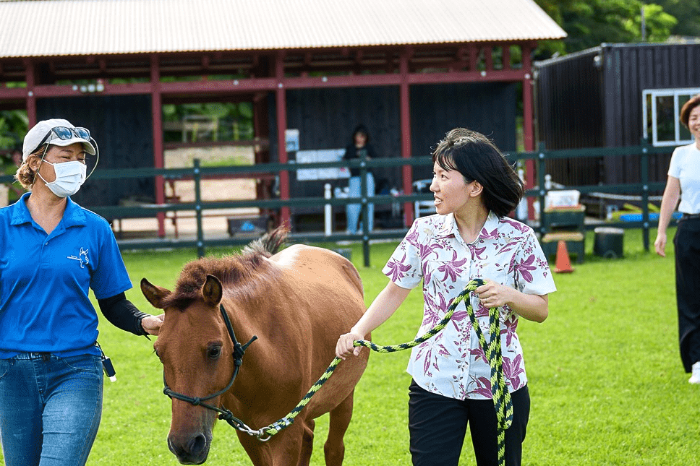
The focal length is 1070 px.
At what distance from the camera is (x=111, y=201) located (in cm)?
2210

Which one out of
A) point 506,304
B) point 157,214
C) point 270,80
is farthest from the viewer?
point 270,80

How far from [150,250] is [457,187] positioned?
14204 mm

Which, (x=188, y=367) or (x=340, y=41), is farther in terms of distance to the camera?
(x=340, y=41)

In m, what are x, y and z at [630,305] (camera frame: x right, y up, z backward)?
(2.89, -0.76, -11.15)

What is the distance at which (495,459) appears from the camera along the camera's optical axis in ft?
13.0

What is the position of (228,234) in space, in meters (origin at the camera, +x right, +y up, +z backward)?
(-2.16, -0.03, -18.76)

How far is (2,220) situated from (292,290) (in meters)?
1.29

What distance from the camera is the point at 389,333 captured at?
991 centimetres

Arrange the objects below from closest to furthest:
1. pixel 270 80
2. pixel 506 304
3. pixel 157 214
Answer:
pixel 506 304 → pixel 157 214 → pixel 270 80

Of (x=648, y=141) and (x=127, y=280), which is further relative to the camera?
(x=648, y=141)

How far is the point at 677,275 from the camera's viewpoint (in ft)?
25.8

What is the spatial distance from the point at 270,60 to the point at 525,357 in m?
13.2

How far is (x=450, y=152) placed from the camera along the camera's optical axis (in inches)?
151

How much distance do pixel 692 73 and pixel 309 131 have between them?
24.9ft

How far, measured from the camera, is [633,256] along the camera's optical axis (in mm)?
15346

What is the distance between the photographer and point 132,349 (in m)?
9.69

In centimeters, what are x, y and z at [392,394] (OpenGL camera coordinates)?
(31, -119, -784)

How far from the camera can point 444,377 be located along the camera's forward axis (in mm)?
3877

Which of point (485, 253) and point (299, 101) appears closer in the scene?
point (485, 253)

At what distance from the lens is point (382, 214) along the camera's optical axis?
20201 mm

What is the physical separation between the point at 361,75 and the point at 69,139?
1637 centimetres

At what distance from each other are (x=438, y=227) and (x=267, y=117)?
18753mm
